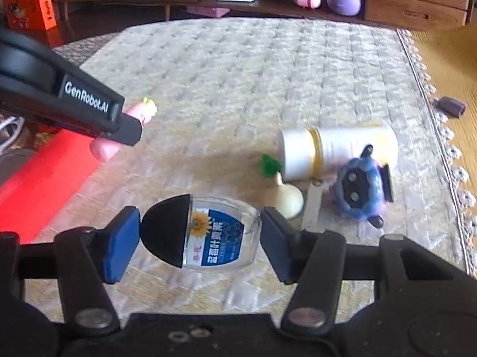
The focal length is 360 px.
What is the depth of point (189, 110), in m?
0.423
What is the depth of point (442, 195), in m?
0.277
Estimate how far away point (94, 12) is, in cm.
233.6
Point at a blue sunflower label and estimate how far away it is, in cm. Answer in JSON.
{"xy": [215, 235], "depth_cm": 12.9}
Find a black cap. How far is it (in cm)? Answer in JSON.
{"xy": [164, 224], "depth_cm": 13.2}
